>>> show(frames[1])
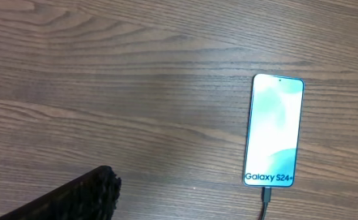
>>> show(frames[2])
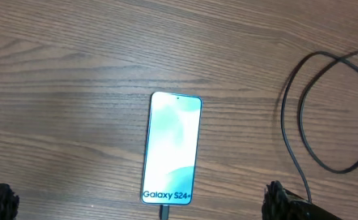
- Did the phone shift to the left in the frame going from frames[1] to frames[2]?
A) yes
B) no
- A
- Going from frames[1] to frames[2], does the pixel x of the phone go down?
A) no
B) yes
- B
